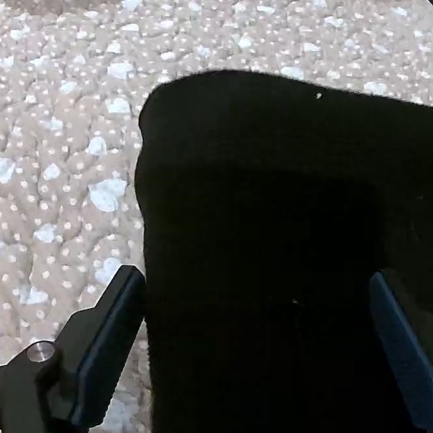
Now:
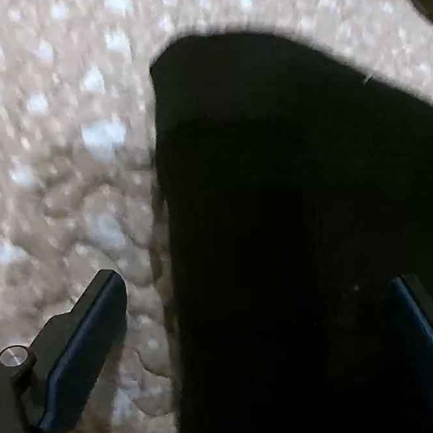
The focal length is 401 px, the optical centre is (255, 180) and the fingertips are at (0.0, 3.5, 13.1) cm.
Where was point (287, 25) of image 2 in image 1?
[289, 53]
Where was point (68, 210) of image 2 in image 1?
[81, 258]
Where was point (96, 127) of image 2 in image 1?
[100, 184]
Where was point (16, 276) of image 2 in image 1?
[39, 314]
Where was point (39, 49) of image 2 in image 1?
[51, 124]
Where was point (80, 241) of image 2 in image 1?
[90, 282]
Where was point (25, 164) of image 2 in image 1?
[46, 224]
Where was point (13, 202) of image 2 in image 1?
[36, 255]
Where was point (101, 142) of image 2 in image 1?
[105, 196]
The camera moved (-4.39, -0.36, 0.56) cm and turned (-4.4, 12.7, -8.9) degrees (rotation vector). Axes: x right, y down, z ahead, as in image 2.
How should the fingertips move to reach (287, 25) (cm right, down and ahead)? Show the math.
Same point in image 1: (289, 53)
Lens distortion: large, but it mostly cancels out here
Corrected for the turn = (289, 53) rotated by (4.4, -12.7, 8.9) degrees = (222, 18)
Shift in x = 222 - 287 = -65 px
Pixels from centre = 222 - 255 = -33 px
Depth = (focal length * move right - pixels from centre * move ahead) / shift = (401 * (-4.39) - (-33) * 0.56) / (-65) = (-1760.39 - (-18.48)) / (-65) = -1741.91 / (-65) = 26.8 cm
Right of the camera: about 2.3 cm
Down from the camera: about -10.9 cm
Offset = (right, down, depth) - fingertips = (2.3, -10.9, 26.8) - (0.0, 3.5, 13.1) = (2.3, -14.4, 13.7) cm
Would the fingertips close on that exact spot? no
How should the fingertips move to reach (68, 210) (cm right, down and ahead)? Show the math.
Same point in image 1: (81, 258)
Lens distortion: large, but it mostly cancels out here
Corrected for the turn = (81, 258) rotated by (4.4, -12.7, 8.9) degrees = (-45, 196)
Shift in x = -45 - 68 = -113 px
Pixels from centre = -45 - 255 = -300 px
Depth = (focal length * move right - pixels from centre * move ahead) / shift = (401 * (-4.39) - (-300) * 0.56) / (-113) = (-1760.39 - (-168)) / (-113) = -1592.39 / (-113) = 14.1 cm
Right of the camera: about -7.1 cm
Down from the camera: about 1.2 cm
Offset = (right, down, depth) - fingertips = (-7.1, 1.2, 14.1) - (0.0, 3.5, 13.1) = (-7.1, -2.3, 1.0) cm
Would the fingertips close on that exact spot? no
